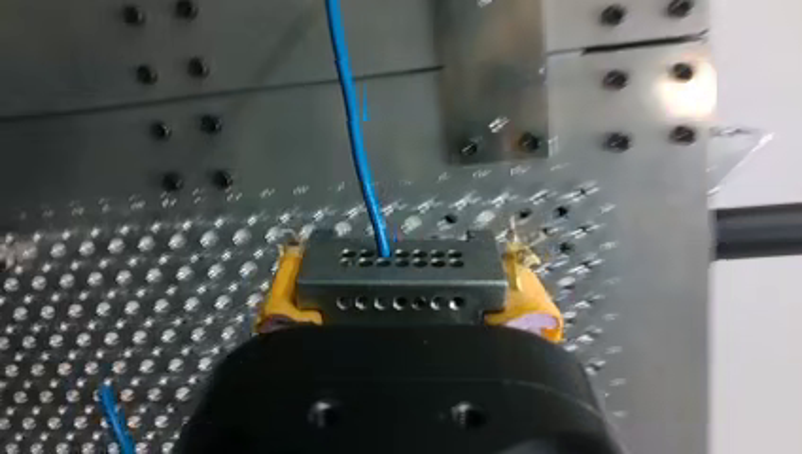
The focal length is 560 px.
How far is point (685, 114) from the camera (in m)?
0.279
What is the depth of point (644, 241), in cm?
29.7
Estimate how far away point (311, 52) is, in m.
0.298
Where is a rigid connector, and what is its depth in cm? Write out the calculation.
Location: (396, 296)
Edge pixels: (297, 278), (505, 278)
Size in the image = 505 - 297 = 208 px
Physical size ≈ 4.3 cm
Depth = focal length · physical size / size in the image = 560 · 4.3 / 208 = 11.6 cm
